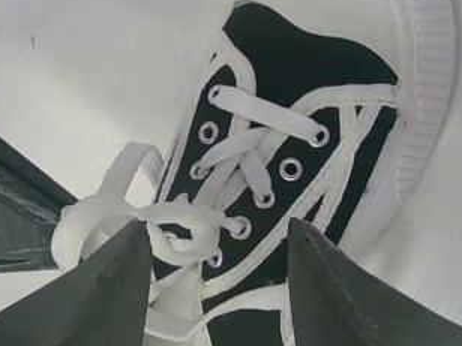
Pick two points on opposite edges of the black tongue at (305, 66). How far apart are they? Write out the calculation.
True size ≈ 2.8 cm
Endpoints: (290, 104), (318, 35)
Size in pixels = sqrt((318 - 290)^2 + (104 - 35)^2) = 74 px
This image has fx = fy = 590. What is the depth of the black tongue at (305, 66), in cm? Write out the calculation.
Distance from the camera = focal length * true size / size in pixels = 590 * 2.8 / 74 = 22.3 cm
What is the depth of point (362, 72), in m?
0.209
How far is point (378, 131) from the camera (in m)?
0.207
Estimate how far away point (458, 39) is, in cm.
22.5
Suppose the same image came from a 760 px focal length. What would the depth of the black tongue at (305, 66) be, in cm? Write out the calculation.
Distance from the camera = focal length * true size / size in pixels = 760 * 2.8 / 74 = 28.8 cm
